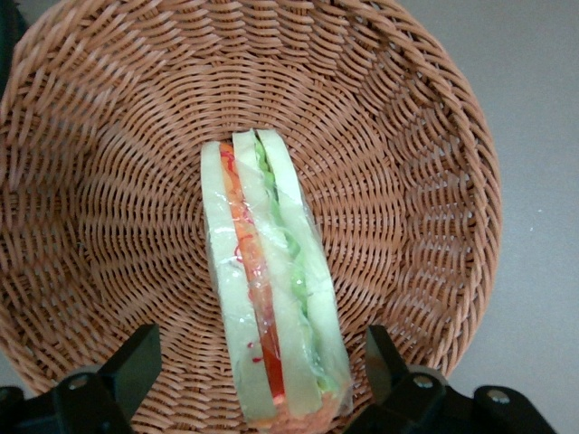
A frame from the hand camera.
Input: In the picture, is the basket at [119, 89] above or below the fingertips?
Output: In the picture, the basket at [119, 89] is above the fingertips.
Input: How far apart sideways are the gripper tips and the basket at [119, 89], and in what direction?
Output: To line the gripper up with the basket, it needs to move 9.4 centimetres left.
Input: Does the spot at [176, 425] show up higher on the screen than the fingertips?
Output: No.
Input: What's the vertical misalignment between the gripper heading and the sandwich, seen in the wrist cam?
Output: In the gripper frame, the vertical correction needed to align with the sandwich is 3.2 centimetres up.
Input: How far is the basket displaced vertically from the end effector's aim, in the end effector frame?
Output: Seen from the wrist camera, the basket sits off the gripper axis vertically, at 12.4 centimetres up.
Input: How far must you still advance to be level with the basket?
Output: The fingertips would draw even with the basket after a forward move of 7.5 centimetres.
